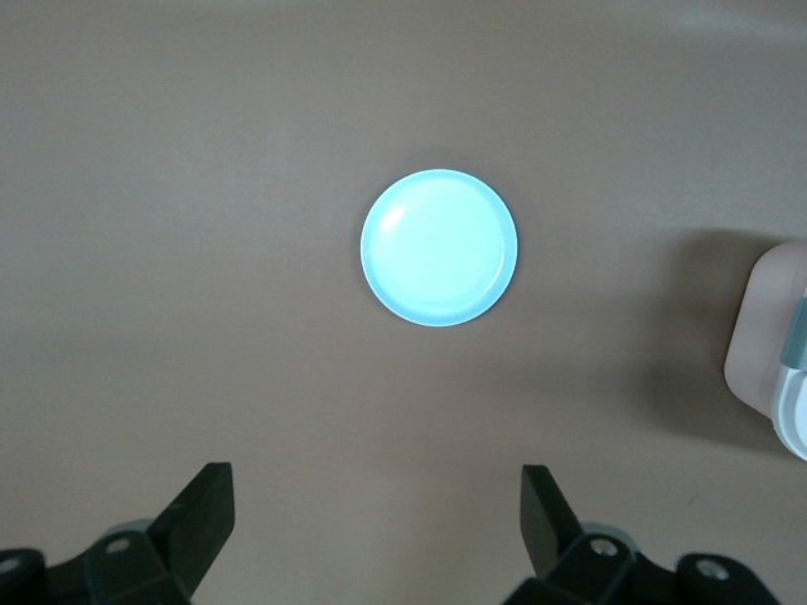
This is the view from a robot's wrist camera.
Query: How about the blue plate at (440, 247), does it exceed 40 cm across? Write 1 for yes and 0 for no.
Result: 0
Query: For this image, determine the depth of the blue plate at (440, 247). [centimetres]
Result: 59.0
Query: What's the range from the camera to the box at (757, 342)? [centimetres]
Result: 52.0
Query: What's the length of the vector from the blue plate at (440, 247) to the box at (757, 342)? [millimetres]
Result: 360
